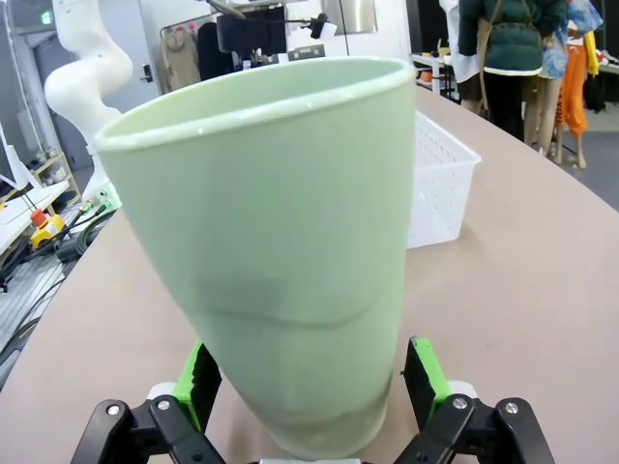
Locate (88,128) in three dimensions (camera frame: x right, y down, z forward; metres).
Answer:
(-0.488, -0.257, 0.628)

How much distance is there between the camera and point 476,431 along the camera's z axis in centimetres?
8.3

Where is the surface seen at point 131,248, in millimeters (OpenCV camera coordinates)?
(-196, 4, 347)

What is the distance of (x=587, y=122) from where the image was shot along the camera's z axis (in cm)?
290.3

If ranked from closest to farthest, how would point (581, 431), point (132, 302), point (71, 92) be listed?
point (581, 431), point (132, 302), point (71, 92)

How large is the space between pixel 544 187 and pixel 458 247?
16.2 centimetres

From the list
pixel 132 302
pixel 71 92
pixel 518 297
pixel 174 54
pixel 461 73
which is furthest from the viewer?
pixel 174 54

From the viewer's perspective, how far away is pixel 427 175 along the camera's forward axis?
223mm

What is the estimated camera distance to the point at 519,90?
1.457 meters

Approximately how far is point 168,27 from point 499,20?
332.1 centimetres

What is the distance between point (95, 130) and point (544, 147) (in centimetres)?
223.2

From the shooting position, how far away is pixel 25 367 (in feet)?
0.704

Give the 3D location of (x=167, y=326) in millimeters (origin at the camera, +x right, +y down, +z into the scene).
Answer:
(-107, 60, 242)

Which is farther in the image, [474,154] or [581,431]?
[474,154]

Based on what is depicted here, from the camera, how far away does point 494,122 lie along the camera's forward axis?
63.48 inches

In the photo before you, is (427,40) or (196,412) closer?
(196,412)

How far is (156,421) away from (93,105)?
2.475ft

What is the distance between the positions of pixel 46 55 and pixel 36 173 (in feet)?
7.633

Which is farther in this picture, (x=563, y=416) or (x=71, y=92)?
(x=71, y=92)

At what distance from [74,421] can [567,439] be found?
292 millimetres

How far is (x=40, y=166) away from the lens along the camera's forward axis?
7.658 ft

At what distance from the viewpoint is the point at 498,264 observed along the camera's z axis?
9.47 inches

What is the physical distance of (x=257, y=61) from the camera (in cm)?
38.0
